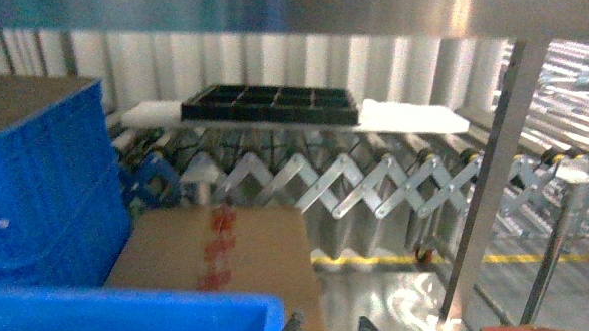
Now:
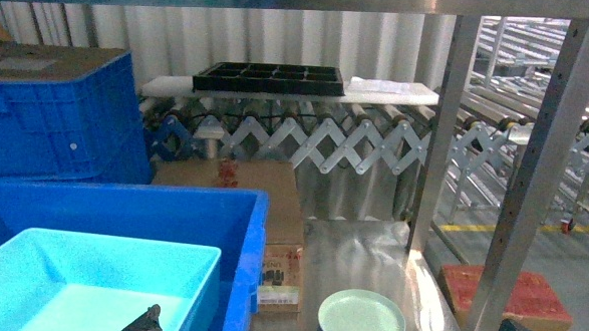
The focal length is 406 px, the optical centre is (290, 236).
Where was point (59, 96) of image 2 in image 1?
out of view
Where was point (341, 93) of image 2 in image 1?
[356, 123]
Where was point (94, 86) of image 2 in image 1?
[38, 136]
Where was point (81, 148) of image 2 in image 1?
[15, 226]
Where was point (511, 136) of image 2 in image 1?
[559, 172]
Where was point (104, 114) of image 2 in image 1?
[56, 171]
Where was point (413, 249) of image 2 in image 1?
[451, 314]
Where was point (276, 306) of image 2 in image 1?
out of view
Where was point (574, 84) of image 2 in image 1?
out of view
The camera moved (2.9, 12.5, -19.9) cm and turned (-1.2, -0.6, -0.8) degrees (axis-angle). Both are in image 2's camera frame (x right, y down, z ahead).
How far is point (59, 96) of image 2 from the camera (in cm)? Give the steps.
Same point in image 1: out of view, so can't triangulate
Depth by eye ≈ 65.6 cm
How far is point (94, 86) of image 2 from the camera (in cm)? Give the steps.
Same point in image 1: (38, 136)
Lens distortion: small
Without the rotation = (38, 136) rotated by (1.2, 0.6, 0.8) degrees = (44, 124)
Disparity in x = 44 - 94 = -50 px
Pixels from centre = 44 - 290 = -246 px
Depth = (focal length × move right - pixels from centre × move ahead) / disparity = (406 × 2.9 - (-246) × (-19.9)) / (-50) = (1177.4 - 4895.4) / (-50) = -3718 / (-50) = 74.4 cm
